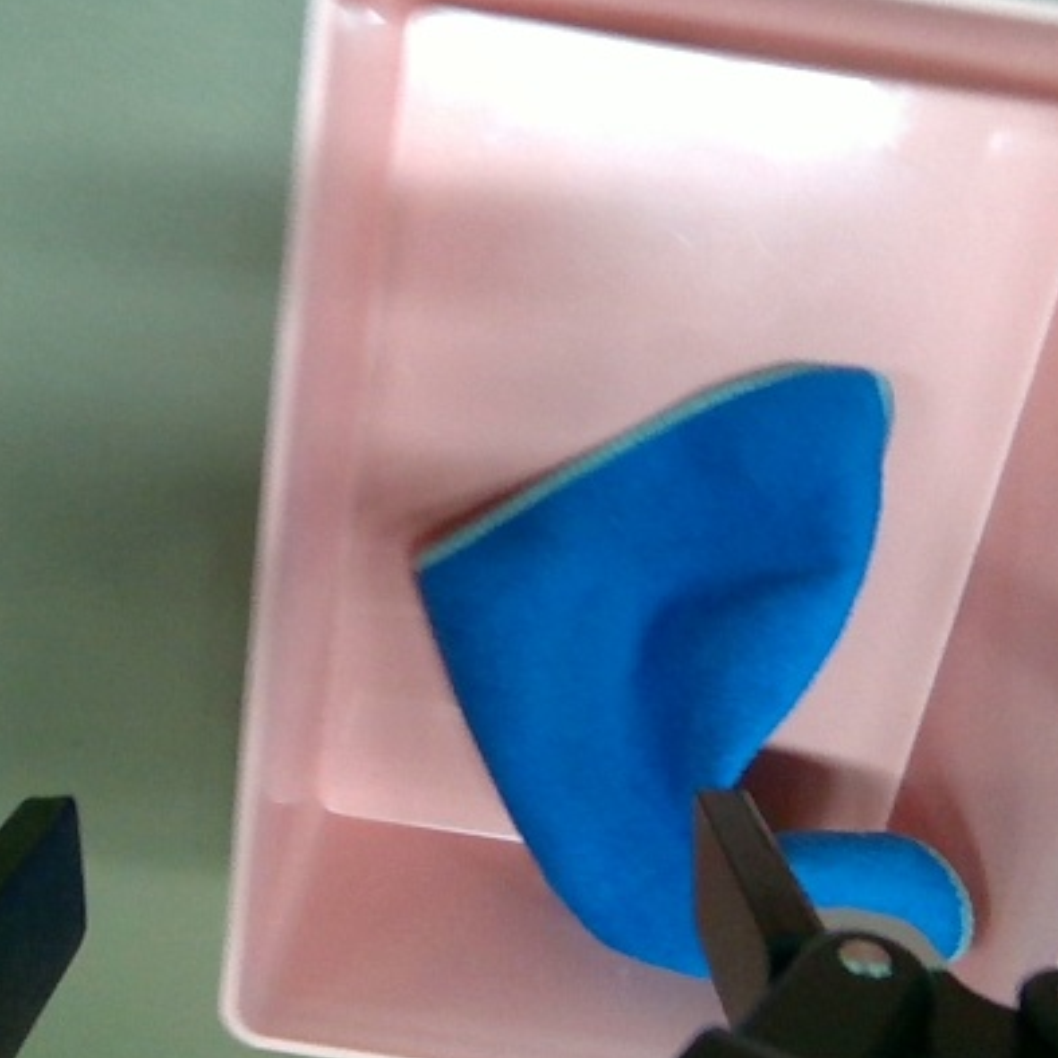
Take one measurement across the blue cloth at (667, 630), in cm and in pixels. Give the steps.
Actual span ≈ 12.6 cm
Opposite edges: (441, 540), (805, 686)
Span in pixels = √((805 - 441)² + (686 - 540)²) = 392 px
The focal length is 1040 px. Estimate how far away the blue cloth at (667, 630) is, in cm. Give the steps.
Depth = focal length · actual span / span in pixels = 1040 · 12.6 / 392 = 33.4 cm
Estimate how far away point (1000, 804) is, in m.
0.336
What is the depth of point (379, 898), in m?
0.372
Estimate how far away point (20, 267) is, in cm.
34.9
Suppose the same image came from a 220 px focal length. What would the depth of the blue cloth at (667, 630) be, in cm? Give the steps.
Depth = focal length · actual span / span in pixels = 220 · 12.6 / 392 = 7.1 cm
